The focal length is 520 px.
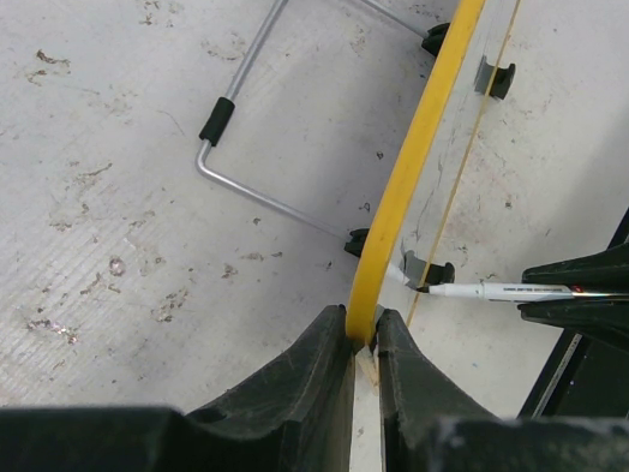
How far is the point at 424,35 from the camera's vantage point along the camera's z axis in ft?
1.186

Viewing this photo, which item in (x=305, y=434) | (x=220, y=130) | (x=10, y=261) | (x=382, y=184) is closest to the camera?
(x=305, y=434)

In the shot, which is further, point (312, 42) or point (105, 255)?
point (312, 42)

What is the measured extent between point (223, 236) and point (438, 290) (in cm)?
12.6

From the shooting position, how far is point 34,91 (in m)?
0.276

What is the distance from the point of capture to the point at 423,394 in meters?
0.082

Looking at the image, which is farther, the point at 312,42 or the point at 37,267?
the point at 312,42

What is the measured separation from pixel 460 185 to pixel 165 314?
0.210 m

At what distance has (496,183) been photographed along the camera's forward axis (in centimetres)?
37.0

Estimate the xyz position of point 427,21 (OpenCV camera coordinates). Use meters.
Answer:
(0.081, -0.152, 0.365)

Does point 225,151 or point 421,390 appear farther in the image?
point 225,151

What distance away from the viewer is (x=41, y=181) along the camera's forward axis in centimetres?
27.0

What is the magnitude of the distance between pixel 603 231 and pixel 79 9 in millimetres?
392

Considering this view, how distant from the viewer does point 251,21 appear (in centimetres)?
32.3

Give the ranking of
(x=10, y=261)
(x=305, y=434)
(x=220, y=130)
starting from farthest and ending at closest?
(x=220, y=130) > (x=10, y=261) > (x=305, y=434)

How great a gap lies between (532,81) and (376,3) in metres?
0.145

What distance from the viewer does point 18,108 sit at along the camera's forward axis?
27.2cm

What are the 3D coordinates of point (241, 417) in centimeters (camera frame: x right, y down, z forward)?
(-1.0, 2.5, 7.3)

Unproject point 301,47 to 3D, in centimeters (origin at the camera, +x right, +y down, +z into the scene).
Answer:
(-0.7, -11.6, 33.0)

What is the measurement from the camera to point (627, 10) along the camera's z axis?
461 millimetres

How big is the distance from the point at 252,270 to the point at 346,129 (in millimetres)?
108

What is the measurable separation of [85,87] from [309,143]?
12.0cm

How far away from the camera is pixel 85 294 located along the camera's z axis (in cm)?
26.7
